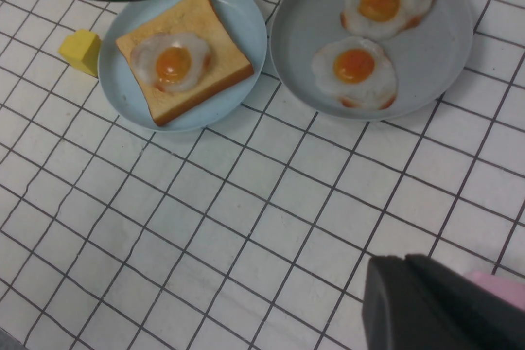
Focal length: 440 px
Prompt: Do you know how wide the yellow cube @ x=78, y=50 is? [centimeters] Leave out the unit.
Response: 4.1

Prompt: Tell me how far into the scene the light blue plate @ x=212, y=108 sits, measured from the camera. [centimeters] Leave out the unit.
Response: 46.2

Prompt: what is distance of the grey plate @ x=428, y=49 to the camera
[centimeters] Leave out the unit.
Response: 42.7

